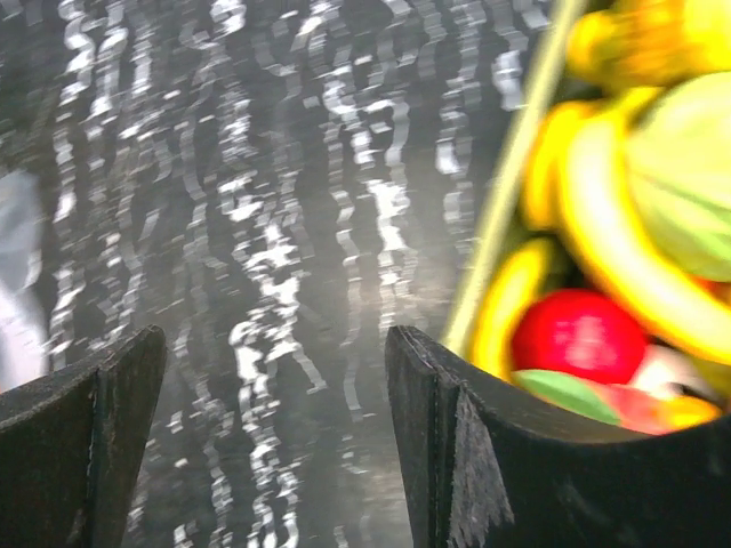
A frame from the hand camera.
Operator: side-to-side offset of the pale green ball at pixel (719, 183) from fingertips
(in centimeters)
Robot: The lateral shift required before the jaws line up with the pale green ball at pixel (719, 183) is 19.1 centimetres right.
Operator: How far forward is the pale green ball at pixel (719, 183), measured from the fingertips along where the gripper points? (in centimeters)
Robot: Along the gripper's pointing direction, the pale green ball at pixel (719, 183) lies ahead of the fingertips by 8.2 centimetres.
Operator: Check whether the shiny red ball at pixel (579, 338) sits less than 11 centimetres away from the jaw tips. Return a boolean.
Robot: false
